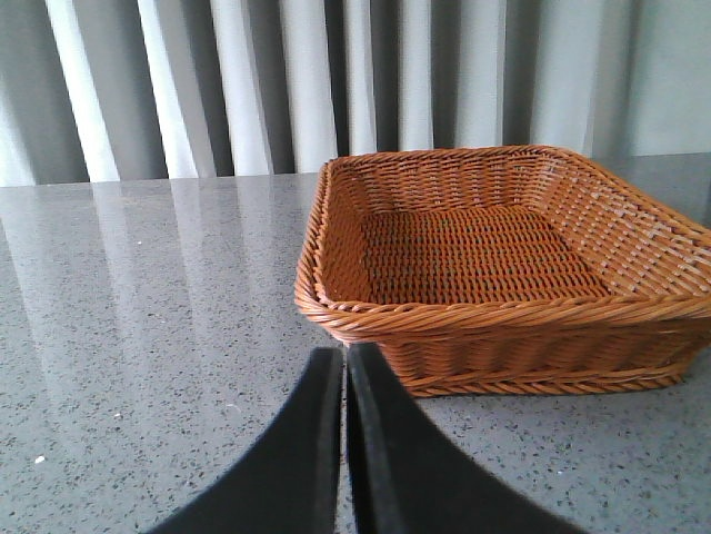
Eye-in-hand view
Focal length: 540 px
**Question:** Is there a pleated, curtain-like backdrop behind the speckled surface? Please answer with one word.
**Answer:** Yes

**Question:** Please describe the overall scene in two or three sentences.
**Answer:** A brown woven basket with sloping sides rests on a grey speckled surface, towards the right of the view. Behind the surface hangs a pale, pleated backdrop resembling a curtain. The dark, pointed fingers of the gripper extend into view from the bottom edge.

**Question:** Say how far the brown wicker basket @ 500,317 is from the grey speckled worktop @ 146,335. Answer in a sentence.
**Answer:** A straight line from the brown wicker basket @ 500,317 to the grey speckled worktop @ 146,335 would be 24.8 centimetres long.

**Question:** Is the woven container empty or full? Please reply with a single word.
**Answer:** Empty

